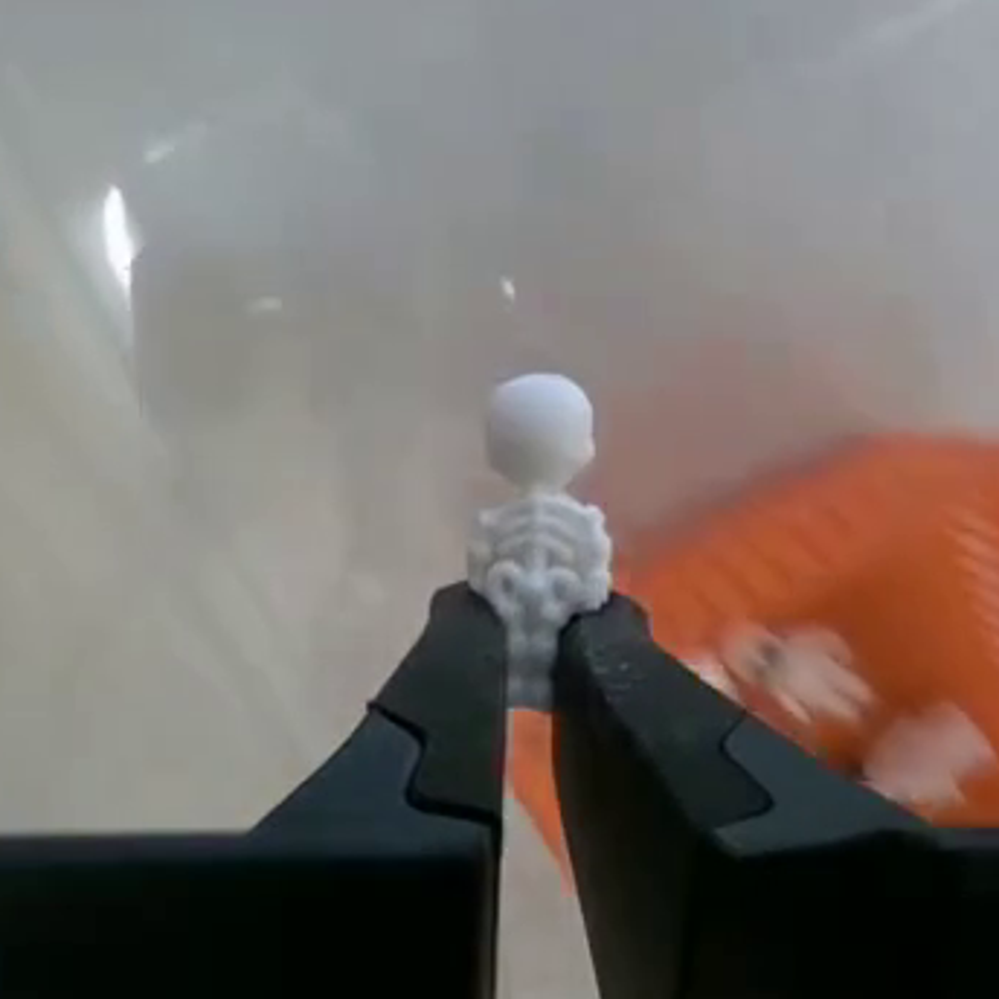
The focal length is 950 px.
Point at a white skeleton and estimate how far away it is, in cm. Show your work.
Location: (541, 538)
Endpoints: (540, 376), (540, 707)
Apparent size = 707 - 376 = 331 px
True size ≈ 3.8 cm
Depth = focal length · true size / apparent size = 950 · 3.8 / 331 = 10.9 cm
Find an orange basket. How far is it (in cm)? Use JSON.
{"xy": [962, 550], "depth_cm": 20.3}
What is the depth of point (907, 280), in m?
0.194
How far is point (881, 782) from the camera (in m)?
0.217
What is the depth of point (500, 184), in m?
0.180
